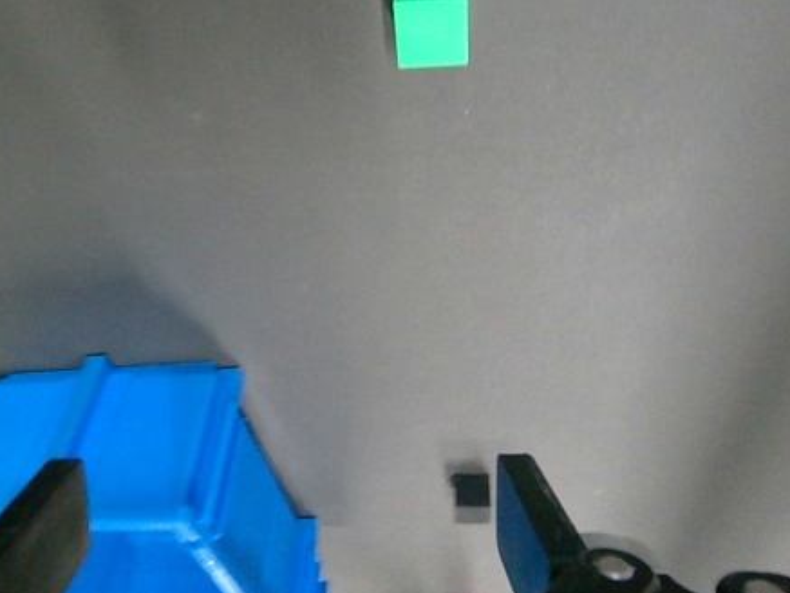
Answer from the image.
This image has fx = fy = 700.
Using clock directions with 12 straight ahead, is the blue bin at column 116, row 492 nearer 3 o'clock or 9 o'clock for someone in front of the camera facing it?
3 o'clock

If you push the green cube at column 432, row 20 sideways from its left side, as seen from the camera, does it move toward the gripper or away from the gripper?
Away from the gripper

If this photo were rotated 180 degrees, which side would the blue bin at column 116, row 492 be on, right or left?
Right

